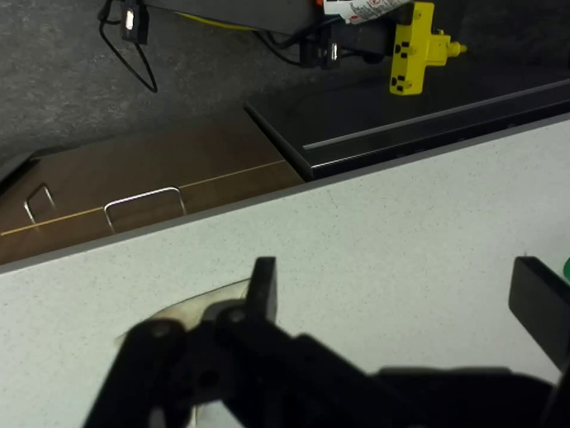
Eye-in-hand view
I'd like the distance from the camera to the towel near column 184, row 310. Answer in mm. About 575 millimetres.
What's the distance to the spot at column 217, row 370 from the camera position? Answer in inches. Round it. About 5 inches.
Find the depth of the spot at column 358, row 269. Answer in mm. About 612 millimetres.
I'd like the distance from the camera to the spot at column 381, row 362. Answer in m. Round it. About 0.69 metres.
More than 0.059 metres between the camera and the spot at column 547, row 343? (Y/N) Y.
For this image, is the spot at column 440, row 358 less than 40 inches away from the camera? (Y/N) Y.
